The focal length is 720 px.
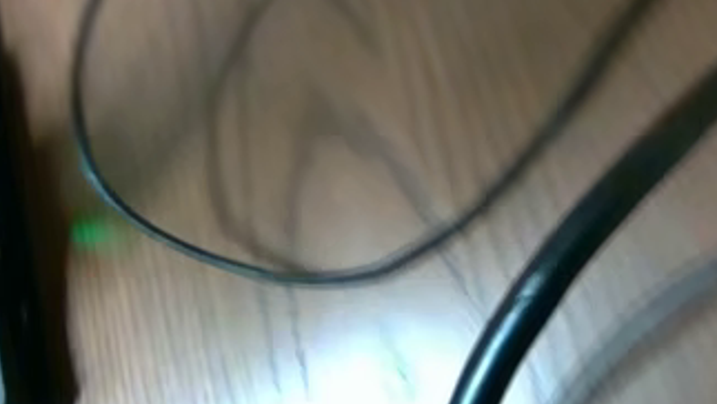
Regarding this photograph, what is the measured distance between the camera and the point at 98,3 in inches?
14.85

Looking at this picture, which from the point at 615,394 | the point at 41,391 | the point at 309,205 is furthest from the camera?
the point at 41,391

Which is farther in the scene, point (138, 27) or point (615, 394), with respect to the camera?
point (138, 27)

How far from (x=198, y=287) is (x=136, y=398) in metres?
0.057

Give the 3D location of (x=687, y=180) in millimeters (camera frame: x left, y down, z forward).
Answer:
(-104, -7, 222)

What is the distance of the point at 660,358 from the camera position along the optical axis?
0.215 metres

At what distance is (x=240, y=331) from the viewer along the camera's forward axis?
0.294 m

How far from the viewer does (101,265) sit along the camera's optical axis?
341 millimetres

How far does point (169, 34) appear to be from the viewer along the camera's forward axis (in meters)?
0.348

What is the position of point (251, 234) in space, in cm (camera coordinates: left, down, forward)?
(4.3, 1.4, 30.1)

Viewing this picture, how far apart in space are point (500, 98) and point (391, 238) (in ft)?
0.212

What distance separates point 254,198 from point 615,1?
15.9 centimetres

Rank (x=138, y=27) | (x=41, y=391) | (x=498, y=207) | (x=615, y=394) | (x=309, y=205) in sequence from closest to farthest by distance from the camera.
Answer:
(x=615, y=394) → (x=498, y=207) → (x=309, y=205) → (x=41, y=391) → (x=138, y=27)

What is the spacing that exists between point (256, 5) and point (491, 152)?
134 mm

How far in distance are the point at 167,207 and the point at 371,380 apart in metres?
0.128

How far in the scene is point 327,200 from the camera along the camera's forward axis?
287 millimetres

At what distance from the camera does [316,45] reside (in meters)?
0.304

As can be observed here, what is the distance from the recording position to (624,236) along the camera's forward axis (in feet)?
0.747

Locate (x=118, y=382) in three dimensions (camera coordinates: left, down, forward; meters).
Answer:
(0.105, 0.080, 0.321)

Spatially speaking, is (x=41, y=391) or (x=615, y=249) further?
(x=41, y=391)

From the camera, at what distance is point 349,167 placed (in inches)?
11.20

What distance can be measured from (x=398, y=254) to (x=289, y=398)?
0.071 meters
